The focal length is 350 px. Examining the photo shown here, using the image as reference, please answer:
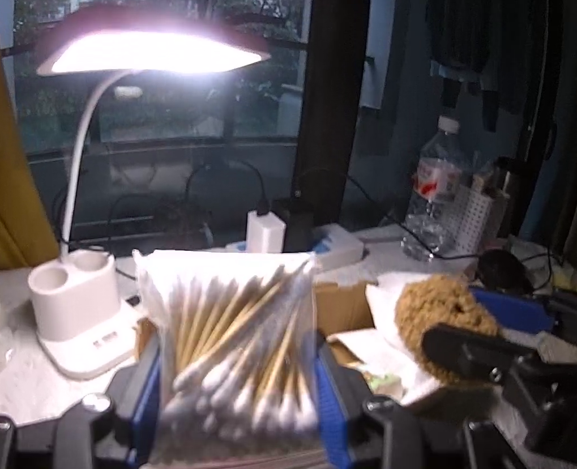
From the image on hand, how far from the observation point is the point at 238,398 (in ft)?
0.305

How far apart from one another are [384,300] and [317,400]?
23.7 cm

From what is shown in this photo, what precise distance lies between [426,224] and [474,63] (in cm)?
125.8

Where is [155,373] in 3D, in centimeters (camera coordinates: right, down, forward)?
(-3.7, 4.0, 8.9)

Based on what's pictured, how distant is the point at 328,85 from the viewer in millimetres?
496

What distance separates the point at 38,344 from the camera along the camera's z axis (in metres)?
0.264

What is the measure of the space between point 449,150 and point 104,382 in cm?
51.1

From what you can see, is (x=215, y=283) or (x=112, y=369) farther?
(x=112, y=369)

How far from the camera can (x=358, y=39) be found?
1.552 feet

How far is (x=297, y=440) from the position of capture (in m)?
0.093

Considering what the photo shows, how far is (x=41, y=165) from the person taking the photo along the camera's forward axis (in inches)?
15.86

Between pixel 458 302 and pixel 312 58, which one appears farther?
pixel 312 58

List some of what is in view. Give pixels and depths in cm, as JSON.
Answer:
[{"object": "lit desk lamp", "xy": [148, 51], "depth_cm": 13.9}]

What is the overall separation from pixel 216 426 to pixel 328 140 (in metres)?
0.504

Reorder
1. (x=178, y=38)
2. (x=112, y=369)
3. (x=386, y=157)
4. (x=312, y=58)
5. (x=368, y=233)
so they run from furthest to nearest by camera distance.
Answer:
(x=386, y=157) → (x=368, y=233) → (x=312, y=58) → (x=112, y=369) → (x=178, y=38)

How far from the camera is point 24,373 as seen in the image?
0.229 m

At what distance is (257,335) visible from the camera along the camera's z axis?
10.8 centimetres

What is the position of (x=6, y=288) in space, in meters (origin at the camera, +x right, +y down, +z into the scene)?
(-0.332, 0.062, 0.308)
